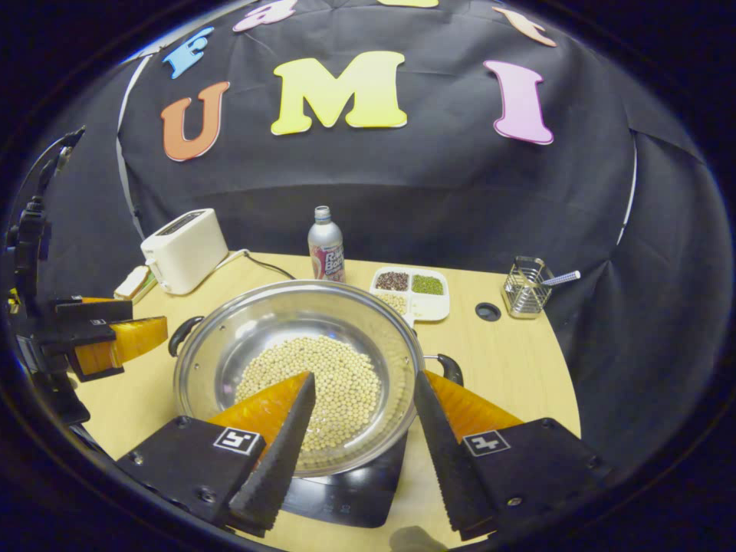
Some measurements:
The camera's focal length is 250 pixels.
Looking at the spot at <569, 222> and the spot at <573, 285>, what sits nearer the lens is the spot at <569, 222>.
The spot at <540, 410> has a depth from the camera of 24.4 cm.
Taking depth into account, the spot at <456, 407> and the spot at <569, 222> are 69.4 cm apart.
